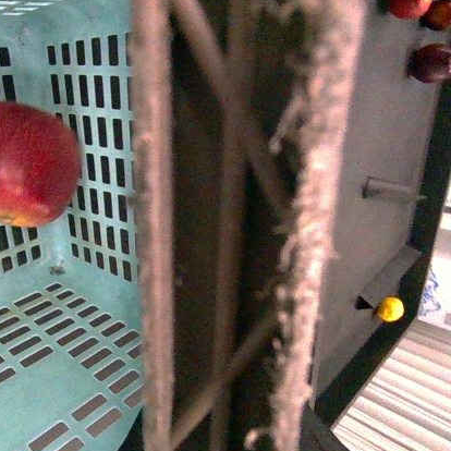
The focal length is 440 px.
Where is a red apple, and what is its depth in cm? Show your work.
Location: (15, 170)
Edges: (2, 221), (31, 107)
Size in pixels = √((31 - 2)² + (221 - 107)²) = 118 px
Real size ≈ 7.7 cm
Depth = focal length · real size / size in pixels = 440 · 7.7 / 118 = 28.7 cm
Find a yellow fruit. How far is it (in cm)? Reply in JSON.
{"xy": [391, 309], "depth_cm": 124.2}
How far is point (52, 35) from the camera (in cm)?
28.4
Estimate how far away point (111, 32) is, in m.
0.26
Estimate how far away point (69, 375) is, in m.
0.28
